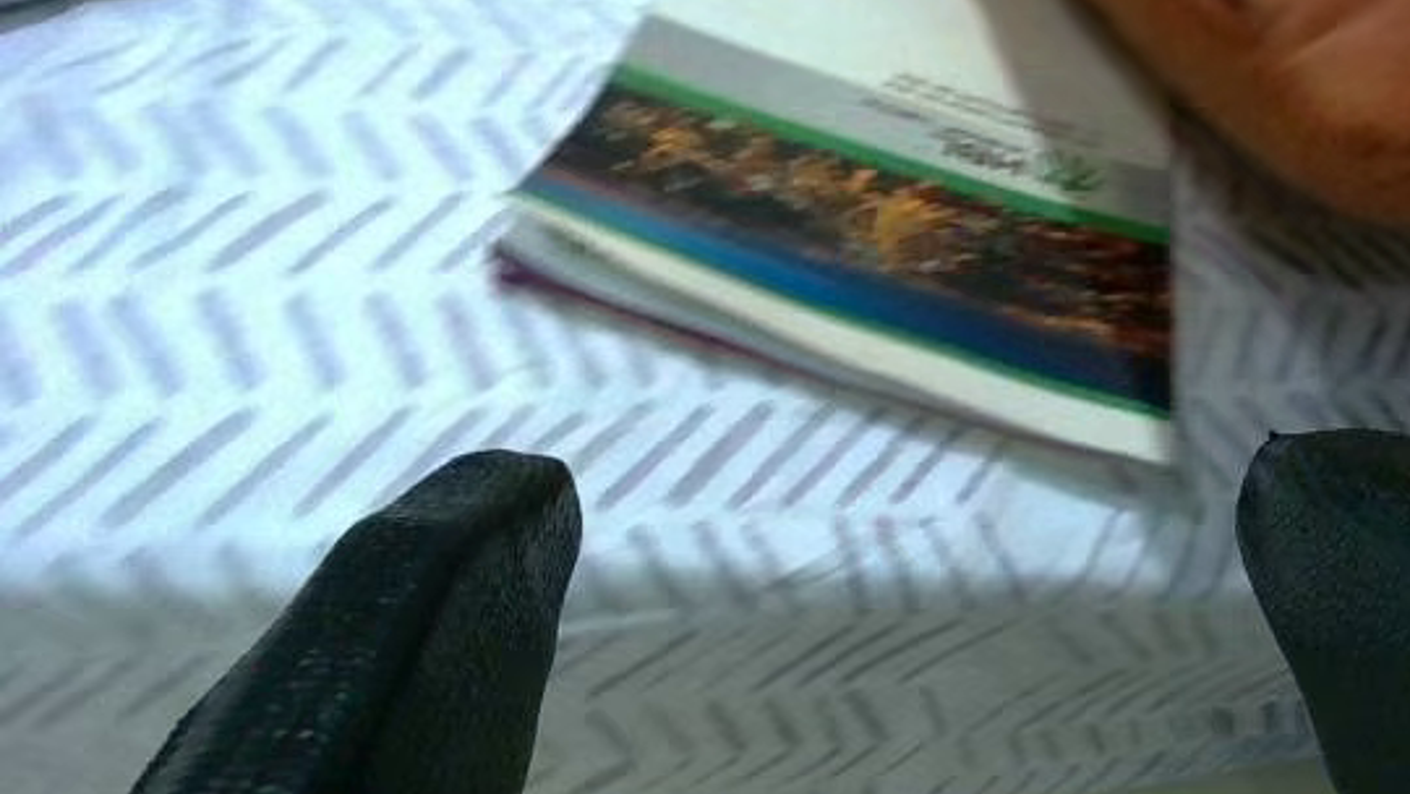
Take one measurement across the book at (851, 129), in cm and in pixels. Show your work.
Real size ≈ 19.7 cm
Opposite edges: (619, 55), (1168, 231)
Size in the image = √((1168 − 619)² + (231 − 55)²) = 577 px
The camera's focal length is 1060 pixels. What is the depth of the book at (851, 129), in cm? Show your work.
Distance from the camera = focal length × real size ÷ size in the image = 1060 × 19.7 ÷ 577 = 36.2 cm
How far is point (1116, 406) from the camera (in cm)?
31.1
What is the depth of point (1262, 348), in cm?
34.2
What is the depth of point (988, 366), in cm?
30.9
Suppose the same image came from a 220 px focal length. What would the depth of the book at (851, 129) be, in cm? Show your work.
Distance from the camera = focal length × real size ÷ size in the image = 220 × 19.7 ÷ 577 = 7.5 cm
